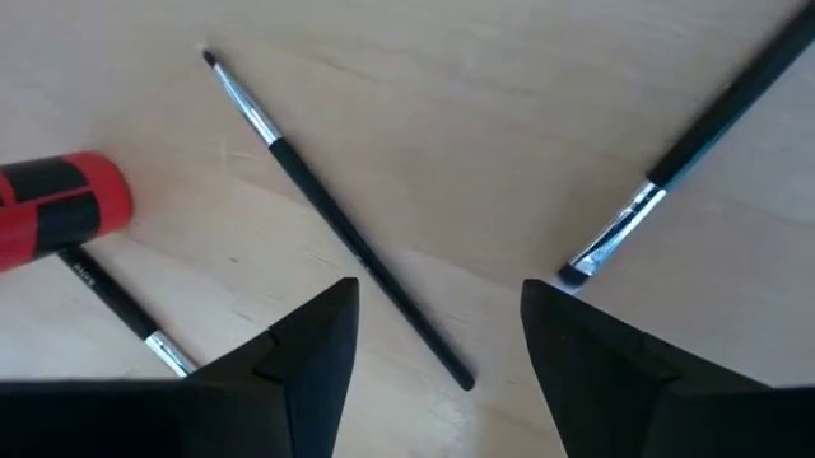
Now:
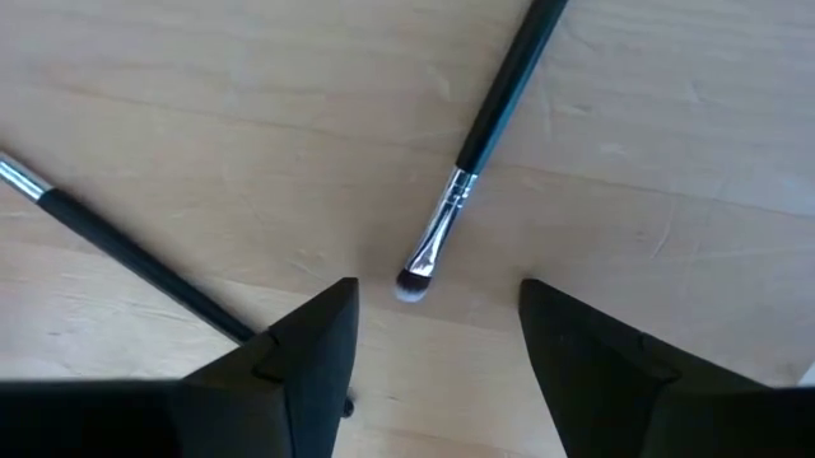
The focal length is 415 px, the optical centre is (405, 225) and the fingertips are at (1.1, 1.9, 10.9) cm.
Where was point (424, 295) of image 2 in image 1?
[579, 290]
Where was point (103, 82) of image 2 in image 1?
[350, 58]
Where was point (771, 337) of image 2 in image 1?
out of view
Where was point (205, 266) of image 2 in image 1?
[383, 228]
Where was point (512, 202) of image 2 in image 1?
[693, 222]
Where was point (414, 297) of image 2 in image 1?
[570, 290]
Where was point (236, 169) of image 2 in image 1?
[434, 148]
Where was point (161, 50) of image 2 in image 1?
[409, 40]
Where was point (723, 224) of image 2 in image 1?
out of view
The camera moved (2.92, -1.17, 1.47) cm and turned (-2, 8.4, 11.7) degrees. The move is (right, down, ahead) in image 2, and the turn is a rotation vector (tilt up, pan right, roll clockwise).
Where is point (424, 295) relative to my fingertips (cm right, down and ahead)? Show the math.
Match in image 1: (579, 290)
Lens distortion: small
Without the rotation = (579, 290) rotated by (2, -8.4, -11.7) degrees = (519, 244)
Parallax in x = 519 - 424 = 95 px
Pixels from centre = 519 - 405 = 114 px
Depth = (focal length * move right - pixels from centre * move ahead) / parallax = (415 * 2.92 - 114 * 1.47) / 95 = (1211.8 - 167.58) / 95 = 1044.22 / 95 = 11.0 cm
Right of the camera = (x - centre x) * depth / focal length = (424 - 405) * 11.0 / 415 = 0.5 cm
Down from the camera = (y - centre y) * depth / focal length = (295 - 225) * 11.0 / 415 = 1.9 cm
From the fingertips = (right, down, depth) - fingertips = (0.5, 1.9, 11.0) - (1.1, 1.9, 10.9) = (-0.6, 0.0, 0.1) cm
Between the fingers? yes
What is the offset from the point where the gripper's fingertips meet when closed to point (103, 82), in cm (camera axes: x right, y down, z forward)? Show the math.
Match in image 1: (350, 58)
Lens distortion: small
Without the rotation = (350, 58) rotated by (2, -8.4, -11.7) degrees = (249, 56)
Parallax in x = 249 - 103 = 146 px
Pixels from centre = 249 - 405 = -156 px
Depth = (focal length * move right - pixels from centre * move ahead) / parallax = (415 * 2.92 - (-156) * 1.47) / 146 = (1211.8 - (-229.32)) / 146 = 1441.12 / 146 = 9.9 cm
Right of the camera ~ -7.3 cm
Down from the camera ~ -3.5 cm
From the fingertips = (right, down, depth) - fingertips = (-7.3, -3.5, 9.9) - (1.1, 1.9, 10.9) = (-8.4, -5.4, -1.0) cm
Between the fingers? no
